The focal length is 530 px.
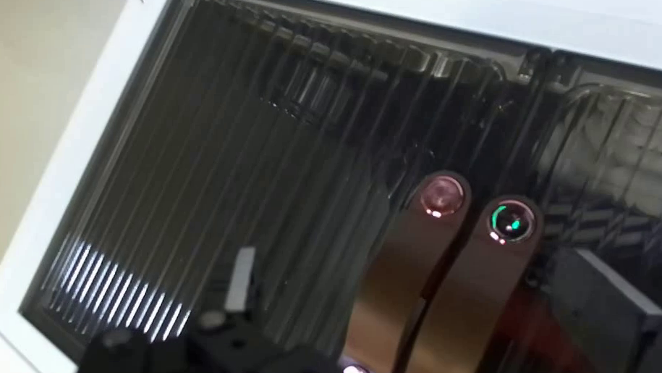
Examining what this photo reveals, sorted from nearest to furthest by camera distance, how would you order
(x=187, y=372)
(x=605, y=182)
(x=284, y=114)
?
(x=187, y=372)
(x=605, y=182)
(x=284, y=114)

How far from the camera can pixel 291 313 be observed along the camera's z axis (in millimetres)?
228

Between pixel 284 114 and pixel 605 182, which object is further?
pixel 284 114

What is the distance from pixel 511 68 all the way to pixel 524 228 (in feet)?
0.23

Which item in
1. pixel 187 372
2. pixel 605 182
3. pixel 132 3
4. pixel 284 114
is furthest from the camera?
pixel 132 3

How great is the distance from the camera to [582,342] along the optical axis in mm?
147

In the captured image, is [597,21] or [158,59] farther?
[158,59]

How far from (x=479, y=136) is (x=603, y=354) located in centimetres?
10.6

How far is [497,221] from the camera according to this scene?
197 millimetres

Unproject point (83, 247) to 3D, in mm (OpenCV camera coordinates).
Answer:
(-133, 33, 278)

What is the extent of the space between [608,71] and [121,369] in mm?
203

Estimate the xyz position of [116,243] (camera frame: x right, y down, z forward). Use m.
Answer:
(-0.113, 0.030, 0.272)

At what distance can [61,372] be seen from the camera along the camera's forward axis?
25.6cm

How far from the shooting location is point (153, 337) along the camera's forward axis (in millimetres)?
248

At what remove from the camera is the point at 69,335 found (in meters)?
0.26

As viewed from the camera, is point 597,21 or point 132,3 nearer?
point 597,21

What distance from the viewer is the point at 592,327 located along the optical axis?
142 mm

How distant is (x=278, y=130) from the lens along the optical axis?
253mm

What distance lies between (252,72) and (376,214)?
0.10 m

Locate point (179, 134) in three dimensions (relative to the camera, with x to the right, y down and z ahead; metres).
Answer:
(-0.079, -0.027, 0.276)

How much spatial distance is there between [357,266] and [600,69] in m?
0.12

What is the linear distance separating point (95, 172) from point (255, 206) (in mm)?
106

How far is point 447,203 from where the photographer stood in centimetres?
20.1
